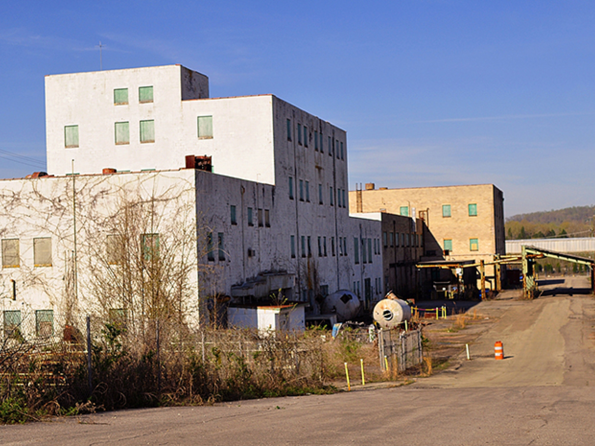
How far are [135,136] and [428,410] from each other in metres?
29.0

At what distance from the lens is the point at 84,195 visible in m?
31.1

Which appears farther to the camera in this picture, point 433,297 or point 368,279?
point 433,297

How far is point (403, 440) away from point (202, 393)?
6.87m

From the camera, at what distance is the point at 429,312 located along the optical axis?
58991 mm

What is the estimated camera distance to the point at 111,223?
1210 inches

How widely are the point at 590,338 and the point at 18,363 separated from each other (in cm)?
3282

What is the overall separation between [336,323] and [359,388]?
1466 cm

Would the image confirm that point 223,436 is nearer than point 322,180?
Yes

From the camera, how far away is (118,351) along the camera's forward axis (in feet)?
54.3

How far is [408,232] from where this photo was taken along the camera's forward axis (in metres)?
76.8

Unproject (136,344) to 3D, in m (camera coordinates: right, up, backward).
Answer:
(-3.87, -2.92, -17.08)

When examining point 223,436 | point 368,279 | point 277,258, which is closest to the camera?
point 223,436

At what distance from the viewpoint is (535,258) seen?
76.2 meters

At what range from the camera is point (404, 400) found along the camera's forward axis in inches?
740

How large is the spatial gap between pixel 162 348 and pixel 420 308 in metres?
47.3

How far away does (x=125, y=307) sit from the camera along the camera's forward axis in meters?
30.1

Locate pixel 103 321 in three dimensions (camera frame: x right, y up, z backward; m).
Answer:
(-7.64, -3.88, -27.91)

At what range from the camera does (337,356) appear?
90.9 ft

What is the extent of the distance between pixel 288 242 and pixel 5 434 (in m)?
29.3

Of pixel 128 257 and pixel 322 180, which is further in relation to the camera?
pixel 322 180

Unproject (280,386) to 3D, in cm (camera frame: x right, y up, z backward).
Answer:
(-47, -460, -2012)

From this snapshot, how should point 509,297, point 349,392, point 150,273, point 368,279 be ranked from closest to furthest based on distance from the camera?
point 349,392
point 150,273
point 368,279
point 509,297
